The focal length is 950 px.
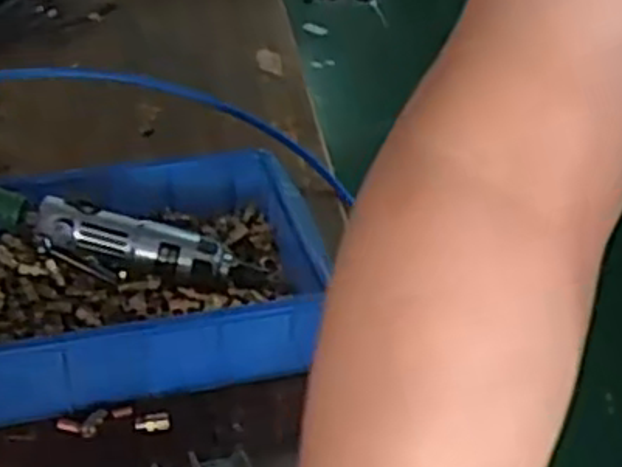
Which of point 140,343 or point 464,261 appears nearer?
point 464,261

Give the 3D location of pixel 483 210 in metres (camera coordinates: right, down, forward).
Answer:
(0.059, -0.008, 0.328)

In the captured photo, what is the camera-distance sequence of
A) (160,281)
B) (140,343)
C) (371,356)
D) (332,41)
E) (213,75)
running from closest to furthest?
(371,356) → (140,343) → (160,281) → (213,75) → (332,41)

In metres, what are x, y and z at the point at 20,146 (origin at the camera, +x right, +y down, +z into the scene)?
(-0.299, -0.089, 0.976)

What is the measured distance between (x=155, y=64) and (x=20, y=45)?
0.524ft

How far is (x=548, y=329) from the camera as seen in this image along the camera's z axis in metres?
0.34

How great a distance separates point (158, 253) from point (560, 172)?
0.45 m

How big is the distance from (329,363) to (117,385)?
0.39 metres

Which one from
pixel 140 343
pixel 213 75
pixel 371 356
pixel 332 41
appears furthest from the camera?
pixel 332 41

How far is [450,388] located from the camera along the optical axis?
33.1 centimetres

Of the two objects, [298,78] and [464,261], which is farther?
[298,78]

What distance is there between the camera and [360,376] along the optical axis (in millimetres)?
327

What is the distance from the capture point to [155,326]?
65.0 cm

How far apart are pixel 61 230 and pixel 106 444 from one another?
17.1 cm

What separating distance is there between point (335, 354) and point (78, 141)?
716mm

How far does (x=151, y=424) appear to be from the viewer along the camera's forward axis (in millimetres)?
669

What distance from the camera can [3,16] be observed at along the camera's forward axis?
1.13 meters

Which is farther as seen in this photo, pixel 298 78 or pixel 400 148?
pixel 298 78

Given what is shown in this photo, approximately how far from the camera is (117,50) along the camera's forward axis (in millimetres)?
1112

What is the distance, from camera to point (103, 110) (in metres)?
1.00

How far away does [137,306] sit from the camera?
28.63 inches

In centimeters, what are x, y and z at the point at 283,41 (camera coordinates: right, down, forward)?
(-3.4, -23.2, 115.6)

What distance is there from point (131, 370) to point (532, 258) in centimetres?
40.6
